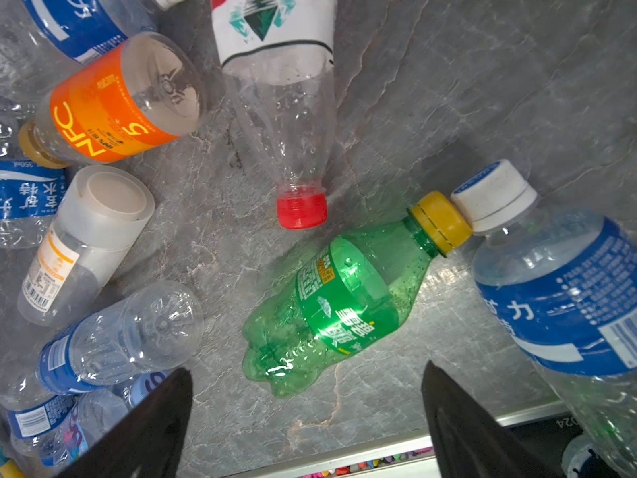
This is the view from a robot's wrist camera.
Which way would a fan aimed from the green bottle seen at 344,302 at the white-capped bottle seen at 106,210 push the air, left or right as seen by the camera? Left
Trimming a strip off just one side edge, which side, right or left, would you crop to cut out the white-capped bottle seen at 106,210 but keep the green bottle seen at 344,302? Left
